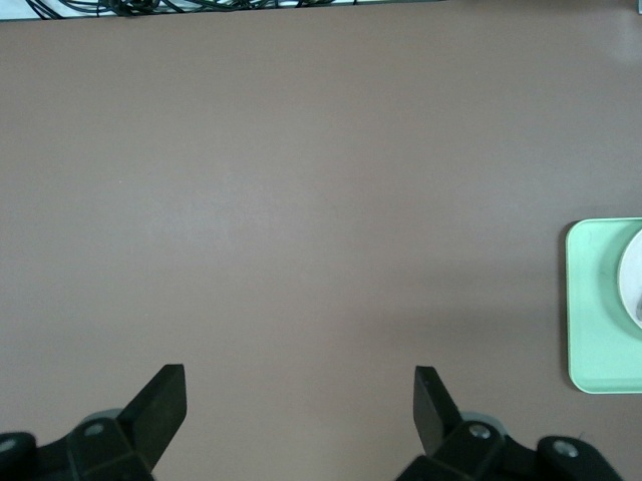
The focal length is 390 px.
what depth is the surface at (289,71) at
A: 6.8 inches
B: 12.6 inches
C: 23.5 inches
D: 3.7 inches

C: 23.5 inches

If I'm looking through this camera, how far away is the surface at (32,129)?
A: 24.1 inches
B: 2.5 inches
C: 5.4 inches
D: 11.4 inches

A: 24.1 inches

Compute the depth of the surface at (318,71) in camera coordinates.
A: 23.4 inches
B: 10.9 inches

A: 23.4 inches

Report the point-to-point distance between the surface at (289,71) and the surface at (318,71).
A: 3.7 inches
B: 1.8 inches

B: 1.8 inches

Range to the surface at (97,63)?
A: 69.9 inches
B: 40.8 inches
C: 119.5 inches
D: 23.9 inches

D: 23.9 inches

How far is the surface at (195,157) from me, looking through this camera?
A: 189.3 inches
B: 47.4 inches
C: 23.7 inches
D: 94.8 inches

C: 23.7 inches

